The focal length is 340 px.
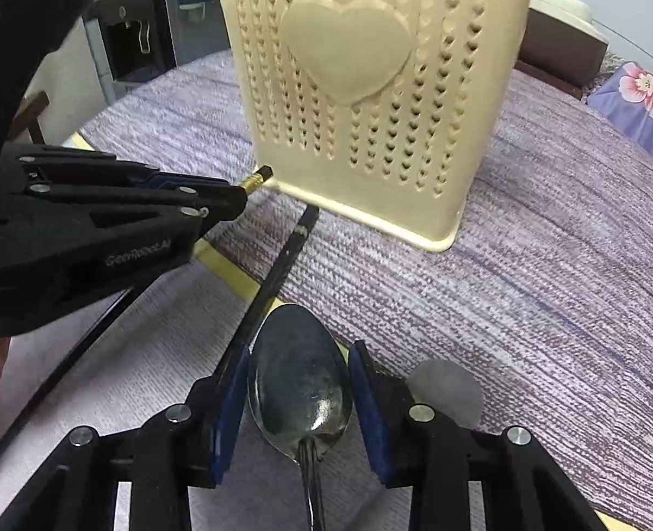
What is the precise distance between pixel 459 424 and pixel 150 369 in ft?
0.447

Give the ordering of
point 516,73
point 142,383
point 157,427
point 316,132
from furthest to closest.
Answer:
point 516,73 > point 316,132 > point 142,383 > point 157,427

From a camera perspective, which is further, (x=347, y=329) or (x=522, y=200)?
(x=522, y=200)

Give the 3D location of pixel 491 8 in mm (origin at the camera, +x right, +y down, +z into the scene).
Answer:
(57, -84, 76)

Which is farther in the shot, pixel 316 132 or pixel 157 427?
pixel 316 132

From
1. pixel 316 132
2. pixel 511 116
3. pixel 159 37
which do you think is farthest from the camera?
pixel 159 37

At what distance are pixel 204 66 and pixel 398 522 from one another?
49.0 cm

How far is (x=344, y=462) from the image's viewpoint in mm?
112

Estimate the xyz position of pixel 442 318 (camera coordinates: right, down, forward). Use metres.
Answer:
(0.056, 0.025, 0.152)

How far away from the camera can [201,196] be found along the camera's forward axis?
0.447 ft

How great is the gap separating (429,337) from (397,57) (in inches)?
4.70

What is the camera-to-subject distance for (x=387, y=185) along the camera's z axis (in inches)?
6.39

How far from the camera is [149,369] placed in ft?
0.430

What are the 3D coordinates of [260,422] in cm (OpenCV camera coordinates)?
(-2.2, 5.5, 10.7)

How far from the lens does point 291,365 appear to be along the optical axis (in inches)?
4.22

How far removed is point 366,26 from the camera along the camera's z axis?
103mm

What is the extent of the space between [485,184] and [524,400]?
0.500ft

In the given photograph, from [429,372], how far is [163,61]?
94.1 cm

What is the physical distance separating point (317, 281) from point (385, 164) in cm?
6.6

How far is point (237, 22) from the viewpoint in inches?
4.88

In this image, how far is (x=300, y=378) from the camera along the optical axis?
0.348 feet

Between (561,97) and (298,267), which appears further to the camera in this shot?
(561,97)

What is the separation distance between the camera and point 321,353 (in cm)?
11.0
